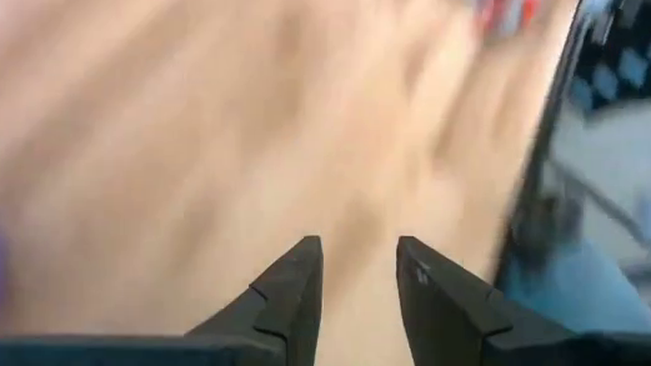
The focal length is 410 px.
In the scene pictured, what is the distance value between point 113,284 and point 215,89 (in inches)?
6.00

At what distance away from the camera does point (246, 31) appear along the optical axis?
12.92 inches

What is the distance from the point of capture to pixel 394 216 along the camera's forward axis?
1.075ft

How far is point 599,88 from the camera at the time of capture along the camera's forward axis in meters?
0.667

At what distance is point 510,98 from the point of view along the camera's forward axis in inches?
16.38

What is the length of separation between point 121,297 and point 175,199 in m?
0.069

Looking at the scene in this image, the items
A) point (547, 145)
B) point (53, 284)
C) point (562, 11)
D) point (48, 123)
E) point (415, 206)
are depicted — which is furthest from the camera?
point (562, 11)

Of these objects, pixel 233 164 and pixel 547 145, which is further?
pixel 547 145

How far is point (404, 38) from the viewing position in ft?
1.270

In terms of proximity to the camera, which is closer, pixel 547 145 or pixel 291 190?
pixel 291 190

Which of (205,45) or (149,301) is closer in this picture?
(149,301)

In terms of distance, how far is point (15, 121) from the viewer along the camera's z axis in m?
0.251

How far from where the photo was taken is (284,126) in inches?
12.44

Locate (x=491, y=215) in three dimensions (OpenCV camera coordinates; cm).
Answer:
(15.0, 2.9, 36.4)

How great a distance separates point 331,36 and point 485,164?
18.3cm

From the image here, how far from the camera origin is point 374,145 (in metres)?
0.340

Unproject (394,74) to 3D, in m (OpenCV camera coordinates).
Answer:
(0.063, -0.099, 0.370)

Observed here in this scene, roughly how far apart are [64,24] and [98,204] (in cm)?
13.1

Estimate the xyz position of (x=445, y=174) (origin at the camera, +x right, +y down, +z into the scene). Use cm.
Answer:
(10.6, -0.8, 35.8)

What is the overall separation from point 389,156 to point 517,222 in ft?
0.407

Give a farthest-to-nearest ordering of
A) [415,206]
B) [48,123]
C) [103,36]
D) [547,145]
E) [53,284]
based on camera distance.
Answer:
[547,145], [415,206], [103,36], [48,123], [53,284]

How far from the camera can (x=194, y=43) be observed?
30.9cm

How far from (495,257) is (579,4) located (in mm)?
375
